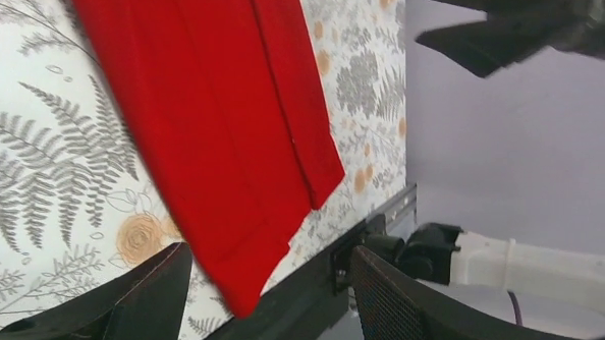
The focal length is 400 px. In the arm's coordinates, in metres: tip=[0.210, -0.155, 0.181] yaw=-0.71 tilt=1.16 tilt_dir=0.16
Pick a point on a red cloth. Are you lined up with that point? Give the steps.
Red cloth: pixel (199, 36)
Where the gripper would land if lowered straight down: (43, 215)
Offset right in the picture: about 0.126 m
Offset up in the picture: about 0.136 m
Picture right, in the arm's axes = (cos(yaw), sin(yaw)) = (cos(-0.71), sin(-0.71)) = (0.758, -0.652)
Picture up, in the arm's axes = (-sin(yaw), cos(yaw)) = (0.652, 0.758)
Move = offset right * picture right + offset up * picture up = 0.126 * (0.758, -0.652) + 0.136 * (0.652, 0.758) = (0.184, 0.021) m
Goal = tip + move = (0.210, -0.155) + (0.184, 0.021) = (0.394, -0.134) m
Distance to move = sqrt(0.184^2 + 0.021^2) = 0.185 m
Lined up (within 0.02 m)? 0.185 >= 0.02, so no
